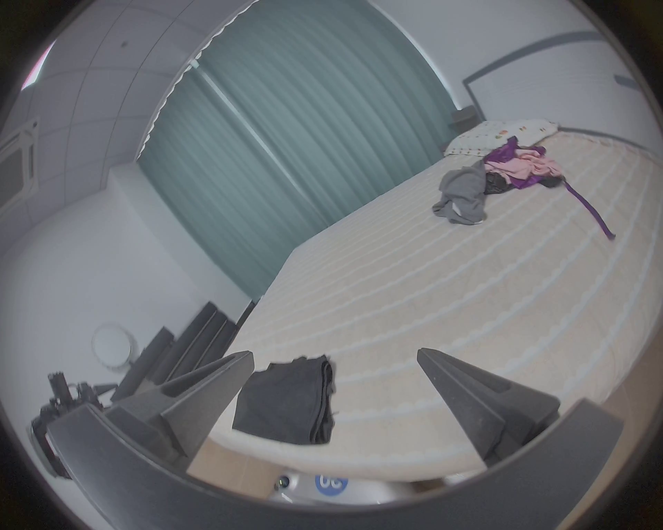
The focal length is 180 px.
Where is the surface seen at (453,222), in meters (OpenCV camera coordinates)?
(0.381, -0.132, 0.482)

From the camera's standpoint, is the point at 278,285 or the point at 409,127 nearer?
the point at 278,285

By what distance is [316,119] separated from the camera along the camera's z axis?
1298 millimetres

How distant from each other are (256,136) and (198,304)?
2.003 meters

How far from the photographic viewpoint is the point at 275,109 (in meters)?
1.264

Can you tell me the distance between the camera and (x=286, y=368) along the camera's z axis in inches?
16.21

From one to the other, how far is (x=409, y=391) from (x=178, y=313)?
235.8 cm

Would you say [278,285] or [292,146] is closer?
[278,285]

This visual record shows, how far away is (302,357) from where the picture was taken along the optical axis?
0.433m

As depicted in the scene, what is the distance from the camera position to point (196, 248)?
6.872 ft

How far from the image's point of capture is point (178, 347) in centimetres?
141.9

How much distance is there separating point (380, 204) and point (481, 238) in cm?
81.6

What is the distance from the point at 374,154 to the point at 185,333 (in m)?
2.649

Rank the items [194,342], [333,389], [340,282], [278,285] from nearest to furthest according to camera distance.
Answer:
1. [333,389]
2. [340,282]
3. [278,285]
4. [194,342]

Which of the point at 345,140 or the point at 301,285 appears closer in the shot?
the point at 301,285

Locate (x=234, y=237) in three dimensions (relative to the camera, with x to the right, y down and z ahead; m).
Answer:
(-1.209, -0.342, 2.067)

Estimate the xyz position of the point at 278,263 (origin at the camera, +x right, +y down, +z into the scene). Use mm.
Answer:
(-656, -18, 2199)

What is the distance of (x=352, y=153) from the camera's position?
1.436 meters

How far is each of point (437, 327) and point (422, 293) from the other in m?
0.096

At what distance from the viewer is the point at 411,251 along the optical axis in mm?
519

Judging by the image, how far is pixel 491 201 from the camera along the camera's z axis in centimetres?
42.7

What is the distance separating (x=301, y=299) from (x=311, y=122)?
1.516 meters

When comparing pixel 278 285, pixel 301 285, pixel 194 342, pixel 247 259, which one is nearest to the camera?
pixel 301 285
